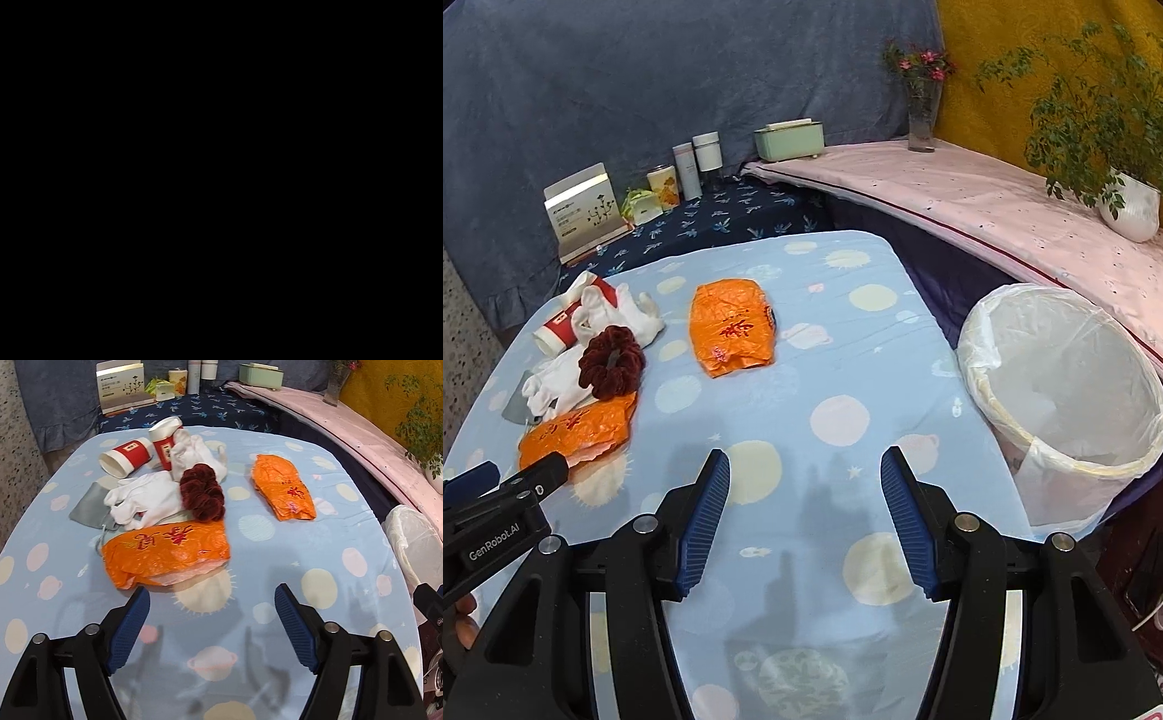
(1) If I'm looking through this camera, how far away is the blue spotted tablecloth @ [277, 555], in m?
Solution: 0.242 metres
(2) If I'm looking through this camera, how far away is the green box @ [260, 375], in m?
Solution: 0.700 metres
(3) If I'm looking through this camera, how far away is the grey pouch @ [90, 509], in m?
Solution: 0.253 metres
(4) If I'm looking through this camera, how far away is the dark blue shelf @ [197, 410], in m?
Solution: 0.626 metres
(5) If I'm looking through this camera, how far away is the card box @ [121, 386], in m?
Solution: 0.607 metres
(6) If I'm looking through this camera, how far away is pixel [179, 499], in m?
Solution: 0.256 metres
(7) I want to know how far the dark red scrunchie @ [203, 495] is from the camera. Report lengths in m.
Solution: 0.223 metres
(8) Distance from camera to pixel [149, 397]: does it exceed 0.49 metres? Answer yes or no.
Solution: yes
